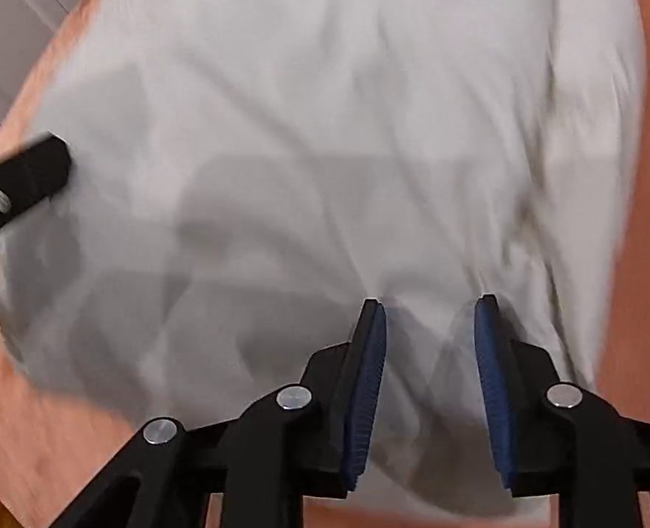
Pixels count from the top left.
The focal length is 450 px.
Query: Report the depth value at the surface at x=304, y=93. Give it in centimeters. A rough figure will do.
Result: 12 centimeters, roughly.
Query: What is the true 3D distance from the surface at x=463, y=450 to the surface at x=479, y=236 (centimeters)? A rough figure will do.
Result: About 6 centimeters apart.
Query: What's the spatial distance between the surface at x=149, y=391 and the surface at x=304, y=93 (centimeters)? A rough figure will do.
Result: Just about 10 centimeters.
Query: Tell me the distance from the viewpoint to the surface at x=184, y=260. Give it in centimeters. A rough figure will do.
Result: It's 13 centimeters away.
